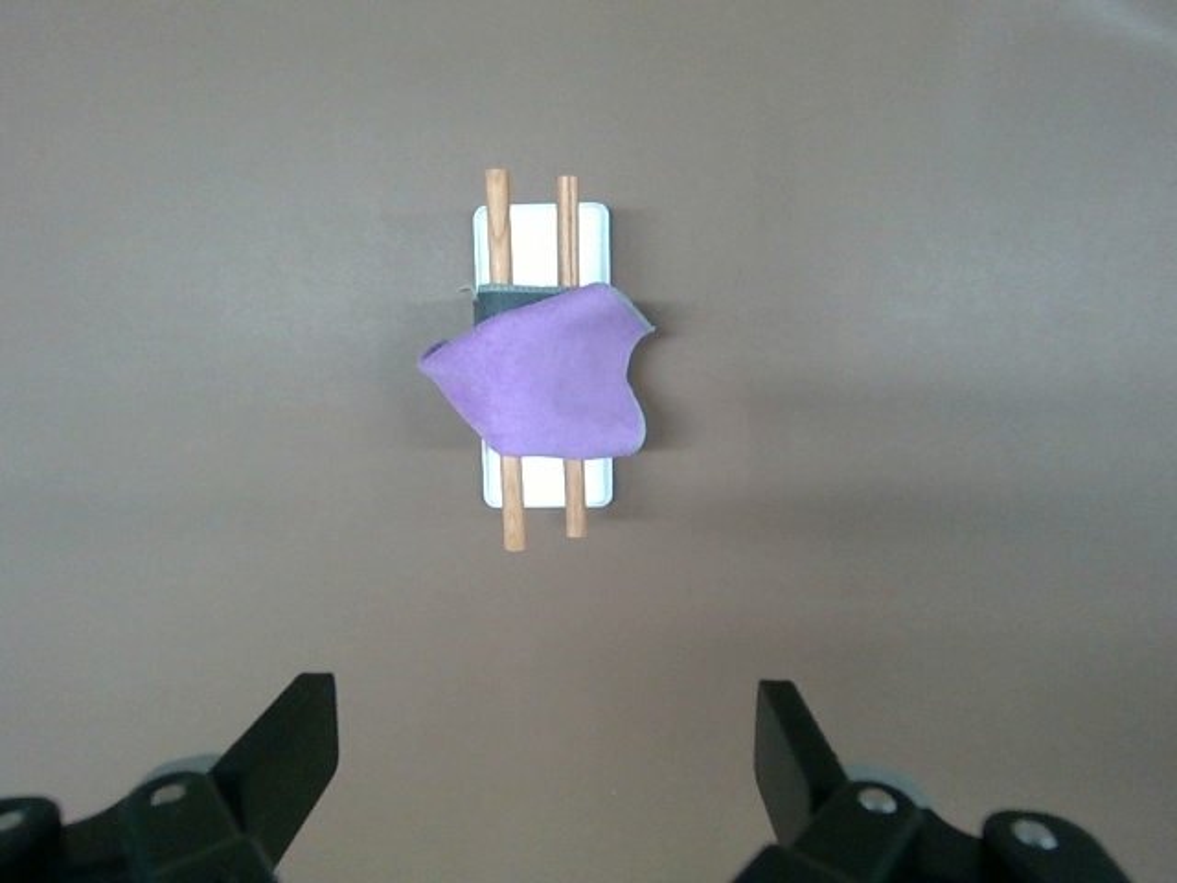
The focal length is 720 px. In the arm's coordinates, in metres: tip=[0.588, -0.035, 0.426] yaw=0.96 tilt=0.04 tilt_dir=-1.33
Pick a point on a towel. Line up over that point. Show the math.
Towel: pixel (543, 376)
Where the gripper would land: (594, 466)
Gap right in the picture ≈ -0.028 m
Gap up in the picture ≈ 0.075 m
Picture right, in the arm's axes = (cos(yaw), sin(yaw)) = (cos(0.96), sin(0.96)) = (0.574, 0.819)
Picture up, in the arm's axes = (-sin(yaw), cos(yaw)) = (-0.819, 0.574)
Move = gap right × picture right + gap up × picture up = -0.028 × (0.574, 0.819) + 0.075 × (-0.819, 0.574) = (-0.077, 0.020) m
Goal = tip + move = (0.588, -0.035) + (-0.077, 0.020) = (0.511, -0.015) m
Distance to move = √((-0.077)² + 0.020²) = 0.080 m
Lined up to begin with (within 0.02 m)? 0.080 ≥ 0.02, so no
